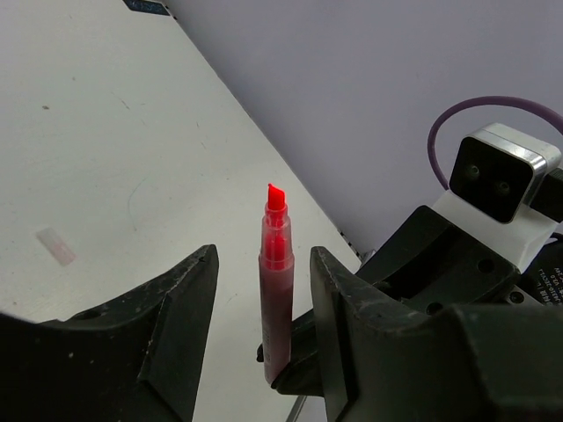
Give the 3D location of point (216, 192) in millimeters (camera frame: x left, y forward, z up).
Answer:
(91, 543, 35)

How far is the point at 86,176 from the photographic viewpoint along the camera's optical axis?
0.401 metres

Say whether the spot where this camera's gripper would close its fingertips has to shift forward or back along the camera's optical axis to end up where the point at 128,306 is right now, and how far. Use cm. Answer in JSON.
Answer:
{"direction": "back", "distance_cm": 6.8}

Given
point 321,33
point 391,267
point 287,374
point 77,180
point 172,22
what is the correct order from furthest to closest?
point 172,22 → point 321,33 → point 77,180 → point 391,267 → point 287,374

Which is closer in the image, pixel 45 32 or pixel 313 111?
pixel 45 32

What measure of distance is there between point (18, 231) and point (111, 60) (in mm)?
324

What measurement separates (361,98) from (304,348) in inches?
24.41

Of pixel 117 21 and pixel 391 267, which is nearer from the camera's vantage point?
pixel 391 267

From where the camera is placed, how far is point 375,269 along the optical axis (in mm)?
179

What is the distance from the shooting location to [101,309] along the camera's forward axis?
8.0cm

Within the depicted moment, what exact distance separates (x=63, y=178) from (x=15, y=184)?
47 mm

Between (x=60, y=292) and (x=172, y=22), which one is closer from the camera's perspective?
(x=60, y=292)

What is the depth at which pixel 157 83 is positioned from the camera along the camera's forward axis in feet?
1.879

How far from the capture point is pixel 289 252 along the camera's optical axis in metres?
0.102

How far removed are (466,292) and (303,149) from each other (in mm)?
637

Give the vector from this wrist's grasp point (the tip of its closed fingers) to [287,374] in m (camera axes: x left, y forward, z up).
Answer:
(-0.010, -0.010, -0.048)

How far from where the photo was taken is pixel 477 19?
554mm

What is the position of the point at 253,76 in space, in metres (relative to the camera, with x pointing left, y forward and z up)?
(0.046, 0.753, 0.300)

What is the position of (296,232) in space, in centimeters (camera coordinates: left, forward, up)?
(-3.9, 63.5, -3.3)

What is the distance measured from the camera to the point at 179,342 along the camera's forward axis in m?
0.096

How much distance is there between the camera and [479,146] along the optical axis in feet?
0.587

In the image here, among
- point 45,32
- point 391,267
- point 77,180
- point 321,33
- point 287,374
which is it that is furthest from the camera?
point 321,33

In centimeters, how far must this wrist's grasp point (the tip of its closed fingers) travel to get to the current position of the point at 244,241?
38.4

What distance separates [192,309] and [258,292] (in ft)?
1.298

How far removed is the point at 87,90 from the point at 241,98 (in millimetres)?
379

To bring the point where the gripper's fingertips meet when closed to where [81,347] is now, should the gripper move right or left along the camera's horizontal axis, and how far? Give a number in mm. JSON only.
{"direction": "left", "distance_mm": 22}

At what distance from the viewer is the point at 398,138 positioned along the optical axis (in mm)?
678
